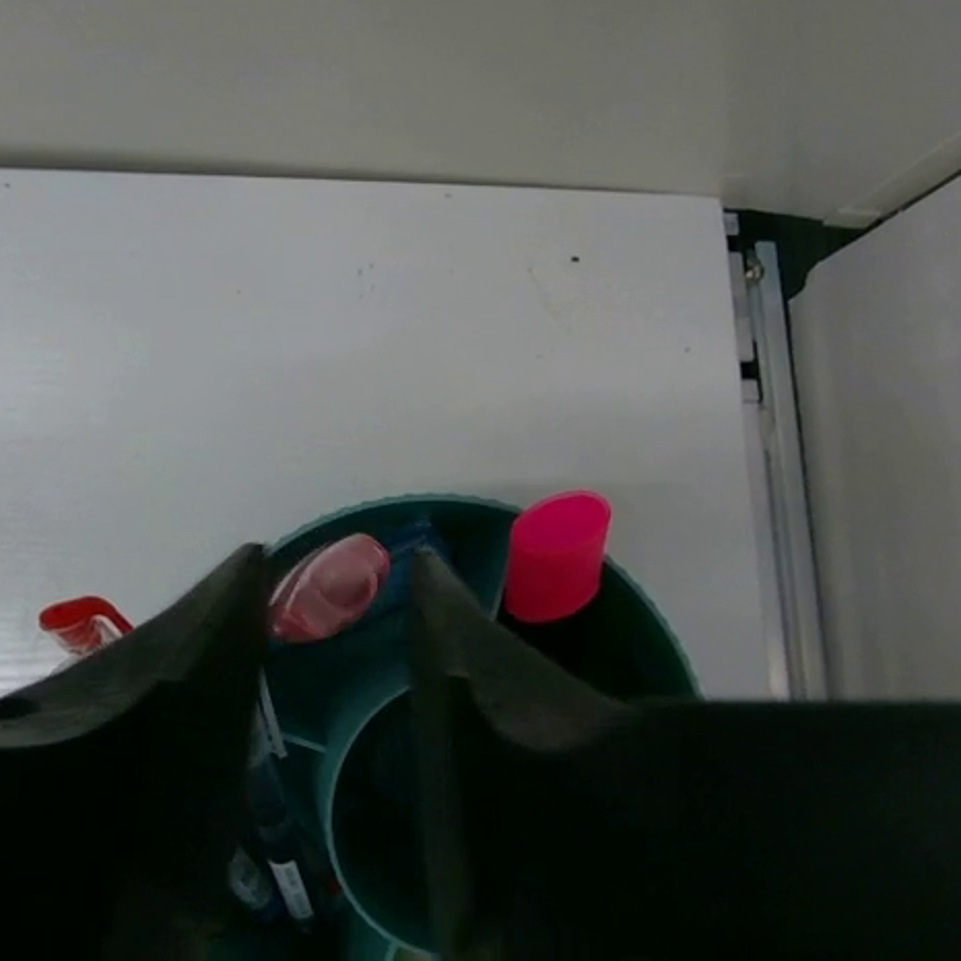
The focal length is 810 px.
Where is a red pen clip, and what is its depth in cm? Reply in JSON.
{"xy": [81, 623], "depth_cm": 16.6}
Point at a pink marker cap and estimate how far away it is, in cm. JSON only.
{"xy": [555, 553], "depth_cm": 19.4}
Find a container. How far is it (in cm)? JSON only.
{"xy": [658, 632], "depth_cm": 21.7}
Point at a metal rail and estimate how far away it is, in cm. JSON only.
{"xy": [770, 382], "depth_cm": 39.0}
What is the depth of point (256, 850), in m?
0.216
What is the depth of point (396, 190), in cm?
32.8
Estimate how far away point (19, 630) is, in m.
0.284
